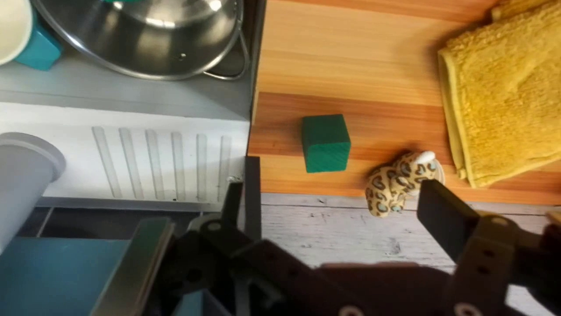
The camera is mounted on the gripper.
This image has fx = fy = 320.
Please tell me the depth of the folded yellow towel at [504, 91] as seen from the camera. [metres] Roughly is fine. 0.21 m
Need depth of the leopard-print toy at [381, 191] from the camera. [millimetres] 257 mm
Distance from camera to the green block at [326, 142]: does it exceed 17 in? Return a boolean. false
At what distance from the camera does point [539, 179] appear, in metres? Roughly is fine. 0.29 m
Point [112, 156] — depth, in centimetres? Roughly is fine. 25 cm
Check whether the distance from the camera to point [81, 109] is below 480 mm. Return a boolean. true
